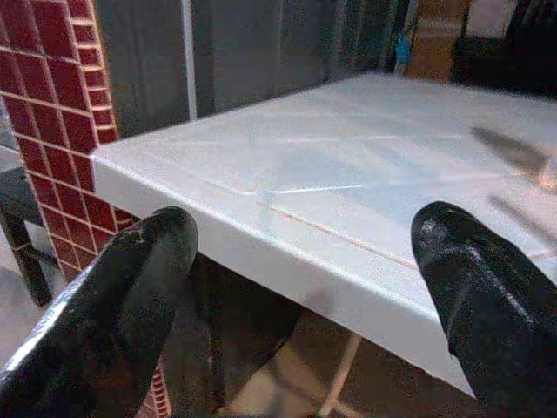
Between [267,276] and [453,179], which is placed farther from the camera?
[453,179]

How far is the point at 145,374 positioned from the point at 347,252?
0.539 feet

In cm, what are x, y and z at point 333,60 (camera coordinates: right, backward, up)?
(10.2, -69.6, 29.2)

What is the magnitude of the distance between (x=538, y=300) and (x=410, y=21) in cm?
109.0

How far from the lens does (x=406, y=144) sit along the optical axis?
1.302 ft

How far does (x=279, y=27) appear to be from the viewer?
51.4 cm

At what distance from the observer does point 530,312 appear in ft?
0.193

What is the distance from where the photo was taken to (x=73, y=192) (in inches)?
16.48

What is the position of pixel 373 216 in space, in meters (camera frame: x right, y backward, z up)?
(0.067, -0.259, -0.006)

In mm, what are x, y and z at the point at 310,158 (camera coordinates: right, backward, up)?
(28, -344, 48)

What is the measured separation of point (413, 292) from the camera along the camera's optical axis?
195 mm

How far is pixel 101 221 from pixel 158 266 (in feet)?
1.292

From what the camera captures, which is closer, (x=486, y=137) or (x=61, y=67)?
(x=61, y=67)

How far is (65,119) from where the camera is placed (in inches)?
14.28

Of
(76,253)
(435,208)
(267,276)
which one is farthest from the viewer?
(76,253)

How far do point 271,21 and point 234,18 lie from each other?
8.1 cm

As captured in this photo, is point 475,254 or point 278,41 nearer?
point 475,254

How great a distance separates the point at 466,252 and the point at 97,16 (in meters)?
0.351

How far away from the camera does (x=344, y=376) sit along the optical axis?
0.692 metres

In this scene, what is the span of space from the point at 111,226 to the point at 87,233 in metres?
0.058

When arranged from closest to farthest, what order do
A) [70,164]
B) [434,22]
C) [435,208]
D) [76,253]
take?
[435,208]
[70,164]
[76,253]
[434,22]

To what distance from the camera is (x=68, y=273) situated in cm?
53.8

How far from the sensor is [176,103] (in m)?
0.411
